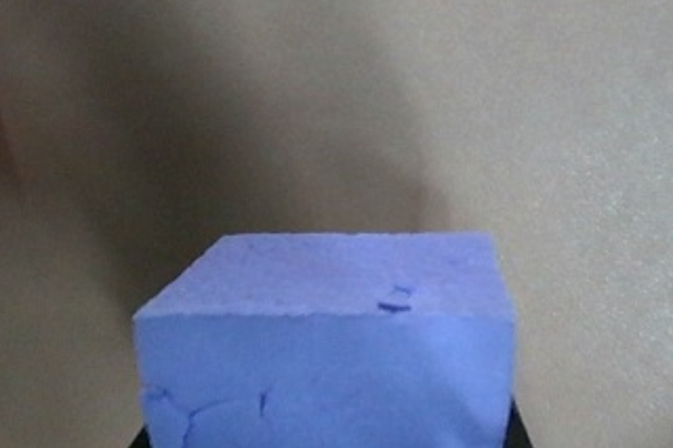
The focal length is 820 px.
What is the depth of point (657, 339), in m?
0.208
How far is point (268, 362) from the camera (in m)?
0.120
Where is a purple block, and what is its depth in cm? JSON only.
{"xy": [327, 371], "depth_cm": 11.9}
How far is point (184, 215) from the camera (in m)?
0.212
